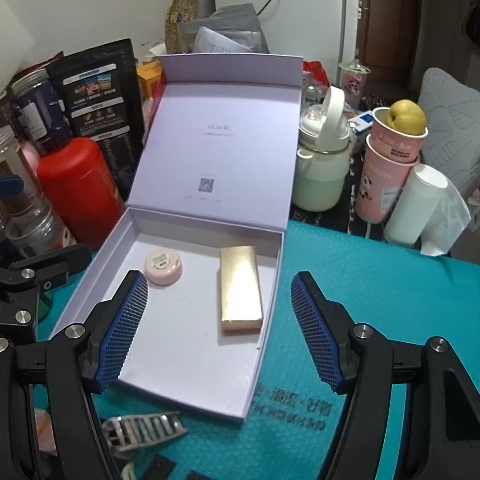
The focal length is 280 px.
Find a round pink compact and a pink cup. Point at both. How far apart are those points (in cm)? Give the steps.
Round pink compact: at (163, 264), depth ≈ 34.7 cm
Pink cup: at (384, 177), depth ≈ 34.3 cm
Gap across the image ≈ 32.6 cm
Depth gap = 34.7 − 34.3 = 0.4 cm
Straight-line distance = √(gap across the image² + depth gap²) = √(32.6² + 0.4²) = 32.6 cm
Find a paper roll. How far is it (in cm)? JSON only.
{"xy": [424, 189], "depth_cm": 29.9}
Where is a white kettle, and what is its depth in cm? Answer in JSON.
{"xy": [326, 134], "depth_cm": 33.3}
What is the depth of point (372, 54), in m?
2.814
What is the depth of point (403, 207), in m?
0.345
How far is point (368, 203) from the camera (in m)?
0.390
